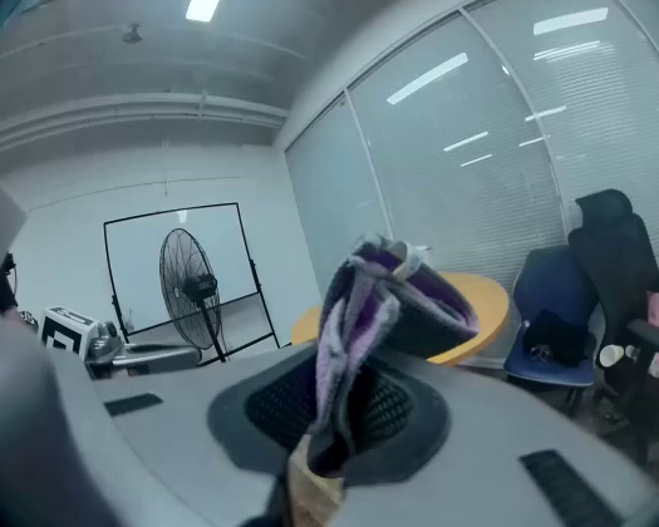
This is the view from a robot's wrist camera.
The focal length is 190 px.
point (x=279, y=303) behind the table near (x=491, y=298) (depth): 54.5 inches
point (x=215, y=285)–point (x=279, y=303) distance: 33.9 inches
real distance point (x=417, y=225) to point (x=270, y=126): 83.4 inches
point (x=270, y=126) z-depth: 77.4 inches
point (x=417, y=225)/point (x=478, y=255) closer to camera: point (x=478, y=255)
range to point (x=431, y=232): 44.6 inches
